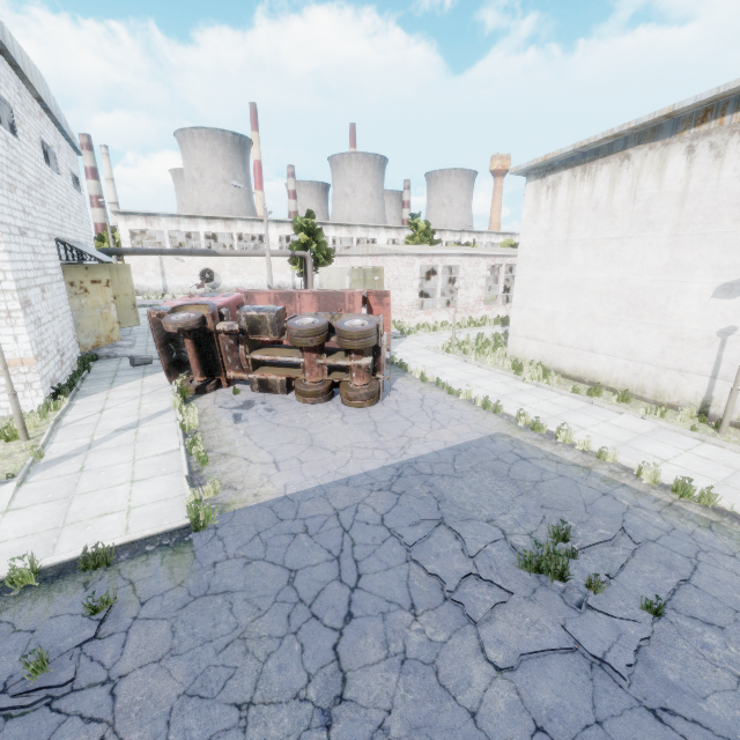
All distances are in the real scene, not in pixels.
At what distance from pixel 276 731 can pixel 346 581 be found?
1903 mm

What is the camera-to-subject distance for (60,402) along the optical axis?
11461 millimetres

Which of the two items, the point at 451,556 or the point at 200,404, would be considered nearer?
the point at 451,556

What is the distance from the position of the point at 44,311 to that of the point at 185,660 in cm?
1341

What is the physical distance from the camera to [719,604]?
5.09m

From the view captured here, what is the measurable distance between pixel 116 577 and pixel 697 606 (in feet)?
27.1

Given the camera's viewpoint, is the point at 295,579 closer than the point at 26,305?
Yes

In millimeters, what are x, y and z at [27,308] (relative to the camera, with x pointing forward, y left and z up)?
(11125, 10308, 1860)

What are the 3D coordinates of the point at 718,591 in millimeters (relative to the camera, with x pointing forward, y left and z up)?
(5293, -4987, -3168)

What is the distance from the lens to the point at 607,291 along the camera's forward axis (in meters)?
13.0

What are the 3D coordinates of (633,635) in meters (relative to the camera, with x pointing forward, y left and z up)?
(4.59, -3.27, -3.29)

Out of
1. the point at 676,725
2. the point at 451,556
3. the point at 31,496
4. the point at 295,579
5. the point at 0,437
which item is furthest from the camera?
the point at 0,437

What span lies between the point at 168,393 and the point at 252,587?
9670 millimetres

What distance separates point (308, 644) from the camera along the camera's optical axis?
4.54 meters

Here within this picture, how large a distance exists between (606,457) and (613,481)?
33.3 inches

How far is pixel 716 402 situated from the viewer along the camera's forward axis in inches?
424

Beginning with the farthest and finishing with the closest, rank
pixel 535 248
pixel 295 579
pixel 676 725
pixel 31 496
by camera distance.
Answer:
pixel 535 248 > pixel 31 496 > pixel 295 579 > pixel 676 725

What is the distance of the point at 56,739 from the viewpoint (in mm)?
3631

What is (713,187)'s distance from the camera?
33.5 ft

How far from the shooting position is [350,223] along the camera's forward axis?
56.8 metres

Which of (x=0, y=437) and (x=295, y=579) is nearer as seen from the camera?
(x=295, y=579)

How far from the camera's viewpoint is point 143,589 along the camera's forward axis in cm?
529

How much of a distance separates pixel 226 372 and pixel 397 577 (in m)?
10.1
